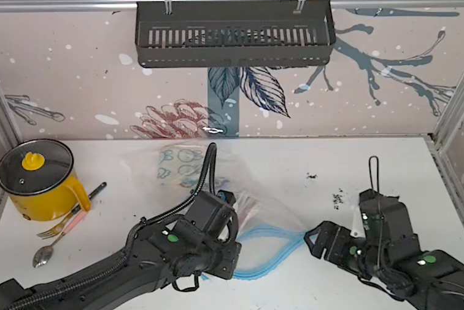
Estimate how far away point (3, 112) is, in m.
1.175
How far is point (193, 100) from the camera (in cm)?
118.9
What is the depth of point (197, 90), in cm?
116.4
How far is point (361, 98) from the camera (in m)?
1.180
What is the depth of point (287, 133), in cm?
126.1
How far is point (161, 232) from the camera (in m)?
0.636
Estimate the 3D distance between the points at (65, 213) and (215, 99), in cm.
47.9
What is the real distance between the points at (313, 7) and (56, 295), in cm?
76.5
